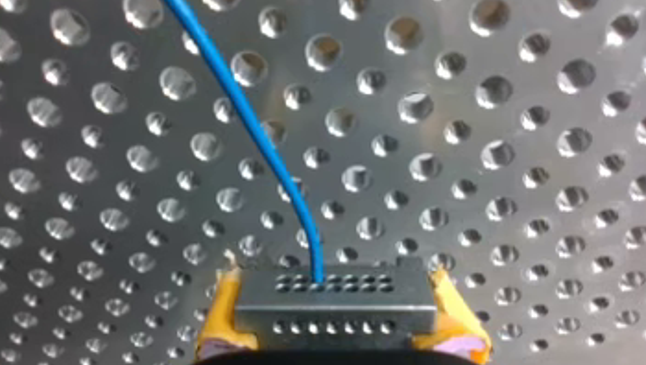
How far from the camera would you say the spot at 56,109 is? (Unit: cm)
15.8 cm, roughly.
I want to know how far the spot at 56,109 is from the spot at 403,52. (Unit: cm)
They're about 9.7 cm apart.
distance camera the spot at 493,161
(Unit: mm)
Approximately 161 mm.
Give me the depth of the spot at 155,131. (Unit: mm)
Roughly 159 mm from the viewpoint.
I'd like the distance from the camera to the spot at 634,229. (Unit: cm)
That's 17.4 cm.
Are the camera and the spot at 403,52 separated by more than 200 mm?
no
